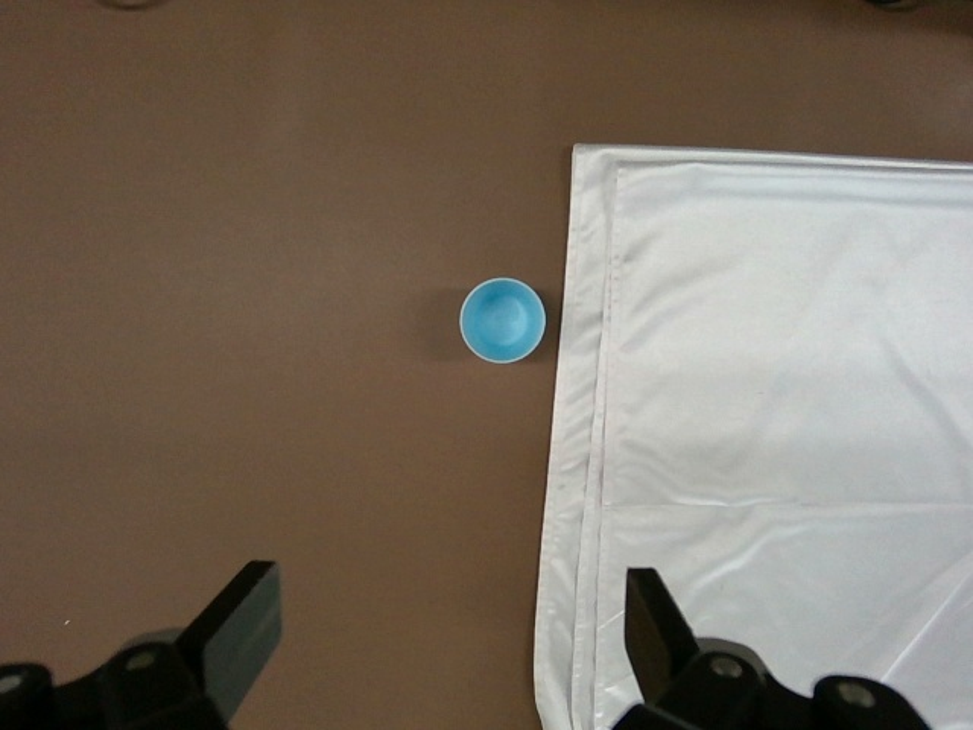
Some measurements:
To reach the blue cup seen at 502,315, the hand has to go right.
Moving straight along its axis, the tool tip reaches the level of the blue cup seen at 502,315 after 43.5cm.
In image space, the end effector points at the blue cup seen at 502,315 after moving up.
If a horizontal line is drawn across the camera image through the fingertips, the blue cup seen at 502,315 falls above it.
